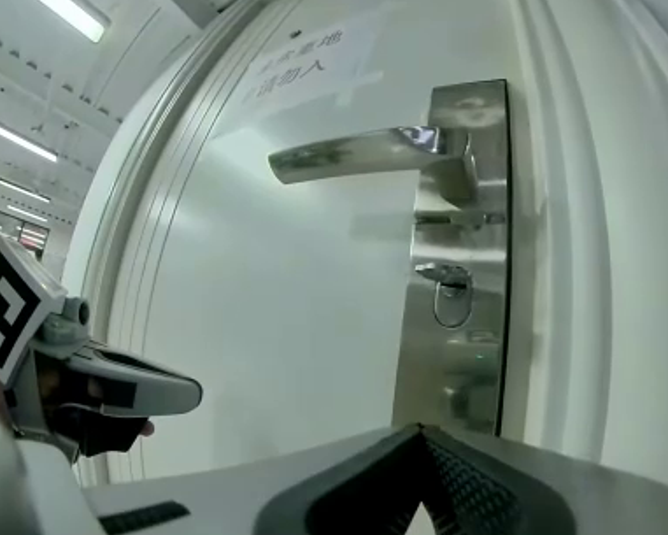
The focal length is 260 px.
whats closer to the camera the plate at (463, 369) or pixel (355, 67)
the plate at (463, 369)

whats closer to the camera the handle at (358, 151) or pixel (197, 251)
the handle at (358, 151)

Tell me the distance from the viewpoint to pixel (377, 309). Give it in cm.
19.2 cm

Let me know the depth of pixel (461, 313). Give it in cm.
14.9 cm

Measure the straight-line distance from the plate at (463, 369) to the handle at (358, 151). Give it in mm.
146 mm

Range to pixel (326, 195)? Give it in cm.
25.9 cm

